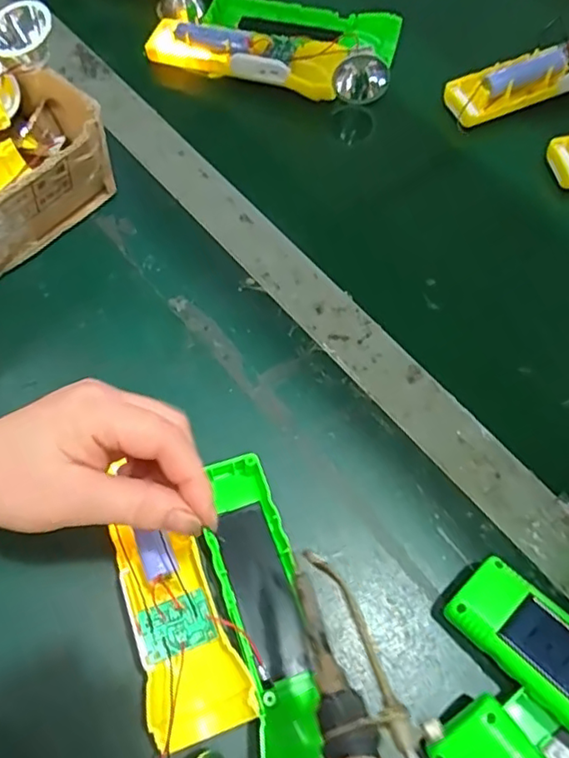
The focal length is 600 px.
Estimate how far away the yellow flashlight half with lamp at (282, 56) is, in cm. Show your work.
Edges: (144, 45), (389, 80)
Physical span ≈ 20.2 cm
Apparent span = √((389 - 144)² + (80 - 45)²) = 247 px
Distance = focal length × physical span / apparent span = 600 × 20.2 / 247 = 49.1 cm
